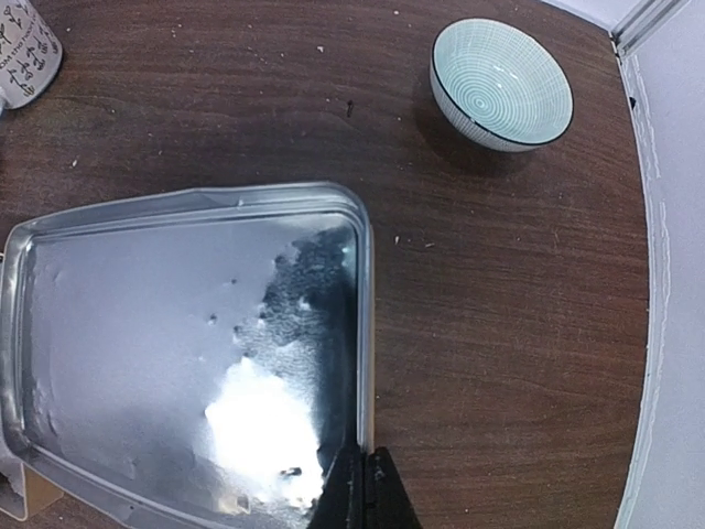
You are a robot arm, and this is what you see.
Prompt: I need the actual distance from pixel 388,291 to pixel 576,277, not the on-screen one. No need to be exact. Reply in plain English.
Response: My estimate is 160 mm.

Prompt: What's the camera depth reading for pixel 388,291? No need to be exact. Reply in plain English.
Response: Close to 250 mm.

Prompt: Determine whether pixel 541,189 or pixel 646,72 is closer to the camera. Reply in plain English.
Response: Looks like pixel 541,189.

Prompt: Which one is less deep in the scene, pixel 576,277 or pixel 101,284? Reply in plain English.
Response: Pixel 101,284 is nearer the lens.

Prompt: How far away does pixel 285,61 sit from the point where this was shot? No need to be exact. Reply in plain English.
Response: Depth: 272 mm.

